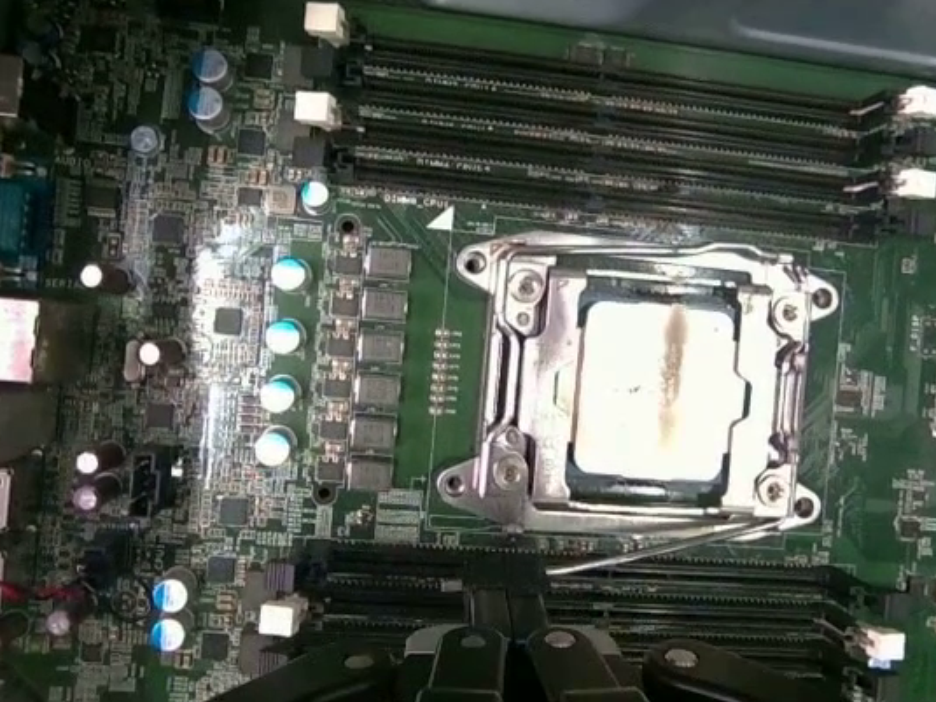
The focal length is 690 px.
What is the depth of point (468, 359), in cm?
17.7
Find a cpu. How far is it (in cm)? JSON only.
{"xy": [658, 394], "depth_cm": 17.4}
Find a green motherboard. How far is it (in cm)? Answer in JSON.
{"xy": [429, 475], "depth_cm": 17.6}
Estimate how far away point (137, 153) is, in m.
0.168
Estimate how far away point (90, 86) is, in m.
0.167
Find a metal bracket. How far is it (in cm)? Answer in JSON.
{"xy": [515, 335], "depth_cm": 17.3}
